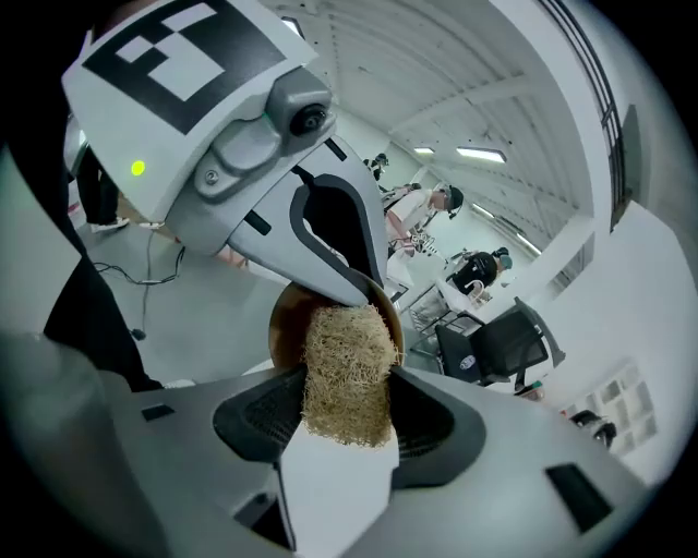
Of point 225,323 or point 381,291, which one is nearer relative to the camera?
point 381,291

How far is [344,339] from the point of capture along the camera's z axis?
0.097 m

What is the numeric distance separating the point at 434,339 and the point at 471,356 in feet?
2.714

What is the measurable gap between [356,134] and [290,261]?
18.844 feet

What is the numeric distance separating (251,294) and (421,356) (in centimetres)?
160.6

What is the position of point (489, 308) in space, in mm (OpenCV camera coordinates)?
(1666, 314, 1600)

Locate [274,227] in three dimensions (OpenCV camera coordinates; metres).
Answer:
(-0.036, -0.026, 0.072)

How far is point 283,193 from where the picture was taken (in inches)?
2.78

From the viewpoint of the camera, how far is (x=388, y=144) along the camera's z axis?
13.435 feet

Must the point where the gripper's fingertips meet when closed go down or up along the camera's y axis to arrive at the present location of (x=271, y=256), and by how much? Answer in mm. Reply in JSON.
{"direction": "up", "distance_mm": 65}

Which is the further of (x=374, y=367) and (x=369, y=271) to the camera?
(x=369, y=271)

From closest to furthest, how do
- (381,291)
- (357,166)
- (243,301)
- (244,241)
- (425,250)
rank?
(244,241) → (357,166) → (381,291) → (243,301) → (425,250)

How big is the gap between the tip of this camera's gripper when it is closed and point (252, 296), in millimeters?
1139

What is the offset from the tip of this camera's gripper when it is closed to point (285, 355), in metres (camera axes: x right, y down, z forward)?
(-0.051, 0.013, 0.029)

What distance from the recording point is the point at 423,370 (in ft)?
4.513

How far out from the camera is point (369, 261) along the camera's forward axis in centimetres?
10.8

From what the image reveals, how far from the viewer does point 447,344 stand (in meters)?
1.044

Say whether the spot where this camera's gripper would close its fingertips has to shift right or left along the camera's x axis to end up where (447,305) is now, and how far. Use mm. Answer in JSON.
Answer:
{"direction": "right", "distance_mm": 1040}

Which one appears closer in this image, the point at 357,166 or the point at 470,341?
the point at 357,166

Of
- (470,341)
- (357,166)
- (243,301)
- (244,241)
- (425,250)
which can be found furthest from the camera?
(425,250)

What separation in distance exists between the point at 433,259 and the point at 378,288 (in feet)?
14.910

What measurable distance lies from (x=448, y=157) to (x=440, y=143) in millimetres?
556

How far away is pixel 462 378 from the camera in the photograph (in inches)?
34.30

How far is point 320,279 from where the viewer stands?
0.293 ft

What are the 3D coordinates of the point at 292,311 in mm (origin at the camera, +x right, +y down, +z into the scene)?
(-47, 24, 131)

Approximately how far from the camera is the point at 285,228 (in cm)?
7.4

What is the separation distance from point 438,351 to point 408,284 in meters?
0.952
